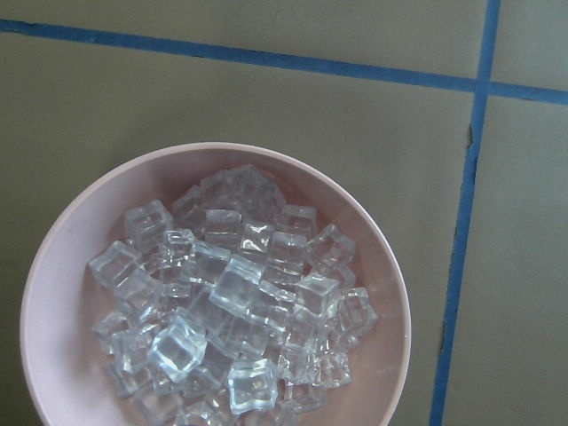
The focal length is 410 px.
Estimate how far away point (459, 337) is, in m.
0.318
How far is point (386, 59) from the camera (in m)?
0.306
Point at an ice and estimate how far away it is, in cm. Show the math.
Location: (251, 379)
Endpoints: (229, 388), (276, 383)
Size in pixels = √((276 - 229)² + (388 - 383)²) = 47 px
Real size ≈ 2.9 cm
Depth = focal length · real size / size in pixels = 410 · 2.9 / 47 = 25.3 cm
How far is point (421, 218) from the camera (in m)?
0.313
